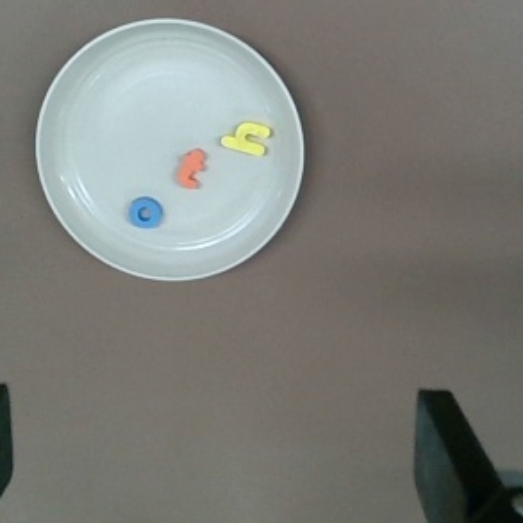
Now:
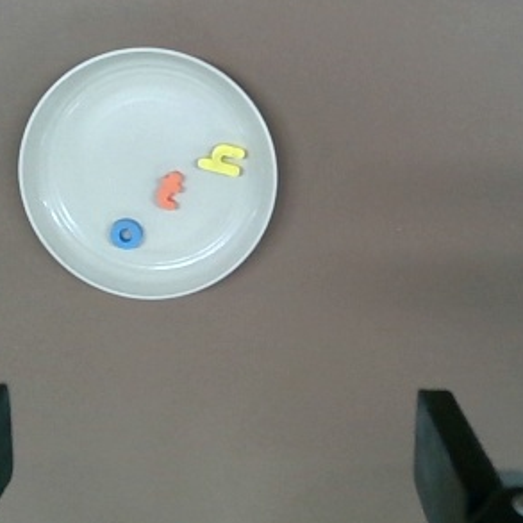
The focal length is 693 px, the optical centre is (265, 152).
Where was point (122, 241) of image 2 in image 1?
[140, 220]
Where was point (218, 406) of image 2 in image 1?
[235, 392]
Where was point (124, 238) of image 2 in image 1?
[142, 217]
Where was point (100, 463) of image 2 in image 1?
[113, 447]
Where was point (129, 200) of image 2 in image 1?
[149, 178]
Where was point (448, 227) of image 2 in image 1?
[479, 214]
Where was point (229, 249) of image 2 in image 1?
[251, 230]
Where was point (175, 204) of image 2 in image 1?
[197, 183]
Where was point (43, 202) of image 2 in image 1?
[61, 178]
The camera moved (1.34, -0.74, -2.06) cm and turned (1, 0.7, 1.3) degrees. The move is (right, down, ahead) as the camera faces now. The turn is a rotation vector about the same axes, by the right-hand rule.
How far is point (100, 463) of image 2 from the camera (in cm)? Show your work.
Match in image 1: (113, 447)
Lens distortion: small
With the camera's turn undone = (113, 447) rotated by (-1, -0.7, -1.3) degrees = (110, 466)
Disparity in x = 110 − 100 = 10 px
Pixels from centre = 110 − 265 = -155 px
Depth = (focal length × move right − pixels from centre × move ahead) / disparity = (693 × 1.34 − (-155) × (-2.06)) / 10 = (928.62 − 319.3) / 10 = 609.32 / 10 = 60.9 cm
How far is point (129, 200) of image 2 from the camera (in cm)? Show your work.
Match in image 1: (149, 178)
Lens distortion: small
With the camera's turn undone = (149, 178) rotated by (-1, -0.7, -1.3) degrees = (141, 193)
Disparity in x = 141 − 129 = 12 px
Pixels from centre = 141 − 265 = -124 px
Depth = (focal length × move right − pixels from centre × move ahead) / disparity = (693 × 1.34 − (-124) × (-2.06)) / 12 = (928.62 − 255.44) / 12 = 673.18 / 12 = 56.1 cm
